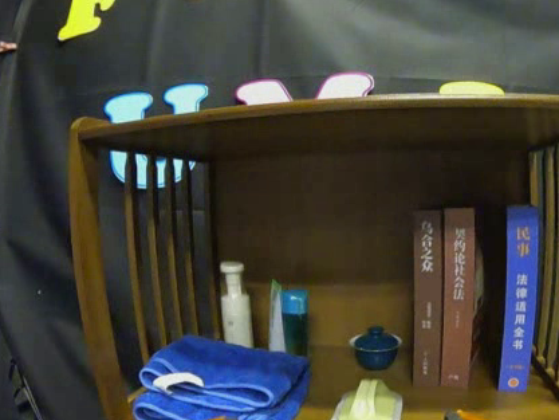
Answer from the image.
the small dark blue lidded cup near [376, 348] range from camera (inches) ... 22.6
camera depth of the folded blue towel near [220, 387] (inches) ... 17.7
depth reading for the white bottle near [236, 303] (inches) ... 24.6
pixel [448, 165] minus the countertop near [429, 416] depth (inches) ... 8.7
